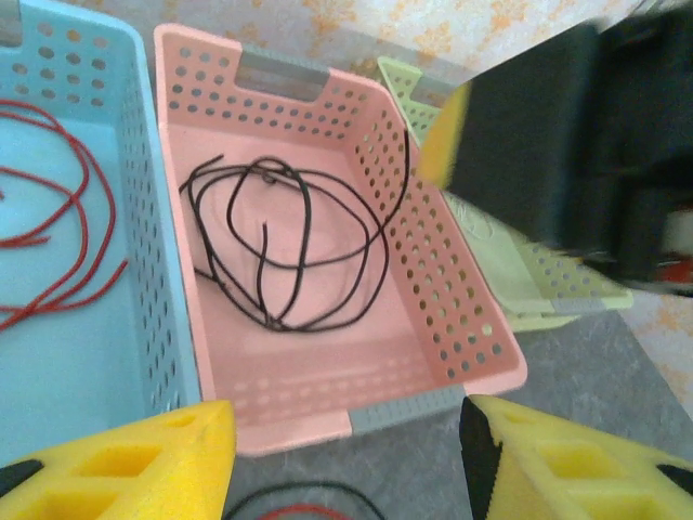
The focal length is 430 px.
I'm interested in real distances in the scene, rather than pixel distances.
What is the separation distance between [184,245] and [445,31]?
0.422 m

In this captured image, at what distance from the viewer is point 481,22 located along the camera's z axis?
490mm

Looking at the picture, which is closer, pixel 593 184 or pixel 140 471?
pixel 140 471

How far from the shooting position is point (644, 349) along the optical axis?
584mm

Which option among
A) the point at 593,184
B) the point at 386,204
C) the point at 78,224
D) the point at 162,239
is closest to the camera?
the point at 593,184

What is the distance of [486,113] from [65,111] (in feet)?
1.016

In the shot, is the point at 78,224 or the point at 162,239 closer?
the point at 162,239

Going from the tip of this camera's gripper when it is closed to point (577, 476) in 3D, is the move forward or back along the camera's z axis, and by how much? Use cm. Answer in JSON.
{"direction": "back", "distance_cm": 2.3}

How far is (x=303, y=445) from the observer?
268 mm

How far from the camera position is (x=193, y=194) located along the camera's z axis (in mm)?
330

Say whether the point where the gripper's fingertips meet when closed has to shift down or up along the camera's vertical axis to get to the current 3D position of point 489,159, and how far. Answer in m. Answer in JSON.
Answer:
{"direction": "up", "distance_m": 0.065}

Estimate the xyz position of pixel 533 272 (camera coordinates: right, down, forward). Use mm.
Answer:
(222, 13, 491)

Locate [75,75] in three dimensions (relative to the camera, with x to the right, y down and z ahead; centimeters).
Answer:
(-18.2, -12.7, 28.9)

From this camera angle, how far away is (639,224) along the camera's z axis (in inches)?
4.09

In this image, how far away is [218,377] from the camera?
0.263 meters

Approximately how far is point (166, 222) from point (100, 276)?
0.280ft

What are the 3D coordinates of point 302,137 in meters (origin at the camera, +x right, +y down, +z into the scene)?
(-0.038, -0.122, 0.419)

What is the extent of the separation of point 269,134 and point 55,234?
8.07 inches

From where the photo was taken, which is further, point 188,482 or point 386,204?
point 386,204

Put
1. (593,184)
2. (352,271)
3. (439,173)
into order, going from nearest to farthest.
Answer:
(593,184), (439,173), (352,271)

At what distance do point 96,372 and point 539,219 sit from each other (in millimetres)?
235

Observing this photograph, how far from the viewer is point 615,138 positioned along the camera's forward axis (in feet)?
0.356

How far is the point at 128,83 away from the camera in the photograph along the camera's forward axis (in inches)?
11.43

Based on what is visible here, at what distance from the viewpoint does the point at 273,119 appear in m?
0.391

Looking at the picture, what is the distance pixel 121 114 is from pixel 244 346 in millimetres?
192

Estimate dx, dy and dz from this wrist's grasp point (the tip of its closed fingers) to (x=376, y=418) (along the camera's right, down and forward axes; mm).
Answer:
(16, 42, 113)

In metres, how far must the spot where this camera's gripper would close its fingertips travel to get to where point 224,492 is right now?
0.030
